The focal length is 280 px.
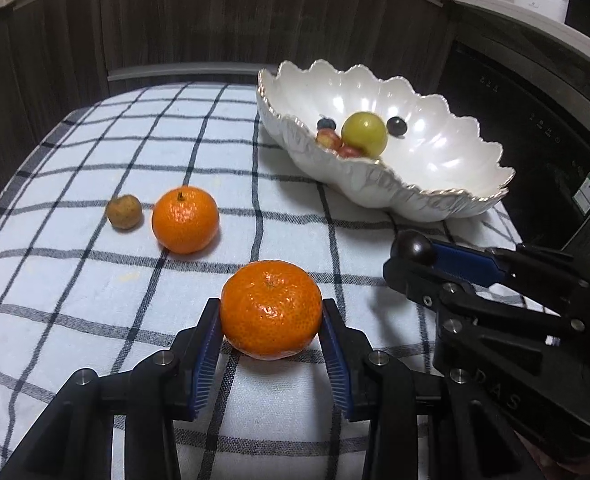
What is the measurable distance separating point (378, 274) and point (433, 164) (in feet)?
0.64

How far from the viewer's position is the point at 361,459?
0.11m

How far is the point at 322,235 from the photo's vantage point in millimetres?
212

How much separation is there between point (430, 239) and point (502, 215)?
0.699 ft

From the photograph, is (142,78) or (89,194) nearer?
(89,194)

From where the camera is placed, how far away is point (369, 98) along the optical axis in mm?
348

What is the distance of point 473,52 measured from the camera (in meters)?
0.50

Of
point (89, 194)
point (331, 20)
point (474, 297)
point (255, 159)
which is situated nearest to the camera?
point (474, 297)

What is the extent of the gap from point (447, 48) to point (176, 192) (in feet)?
2.85

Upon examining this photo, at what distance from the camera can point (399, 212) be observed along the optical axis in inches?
8.21

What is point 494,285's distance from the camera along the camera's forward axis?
0.655 feet

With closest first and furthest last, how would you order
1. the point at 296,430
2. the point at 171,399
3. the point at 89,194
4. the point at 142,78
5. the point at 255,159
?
the point at 171,399, the point at 296,430, the point at 89,194, the point at 255,159, the point at 142,78

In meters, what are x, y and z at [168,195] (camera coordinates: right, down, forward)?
(-0.082, -0.029, 0.167)

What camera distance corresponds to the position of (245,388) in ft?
0.43

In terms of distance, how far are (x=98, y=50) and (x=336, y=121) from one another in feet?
2.38

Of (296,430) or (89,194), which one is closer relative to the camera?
(296,430)

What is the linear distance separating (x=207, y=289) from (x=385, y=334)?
4.60 inches

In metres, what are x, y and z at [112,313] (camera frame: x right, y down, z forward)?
(-0.110, 0.046, 0.140)

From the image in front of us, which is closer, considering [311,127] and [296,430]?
[296,430]

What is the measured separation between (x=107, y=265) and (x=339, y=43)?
2.504ft

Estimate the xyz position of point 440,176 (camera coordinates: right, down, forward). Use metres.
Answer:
(0.172, -0.073, 0.290)

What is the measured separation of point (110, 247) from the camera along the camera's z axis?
0.550ft

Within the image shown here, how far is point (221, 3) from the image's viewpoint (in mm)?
493
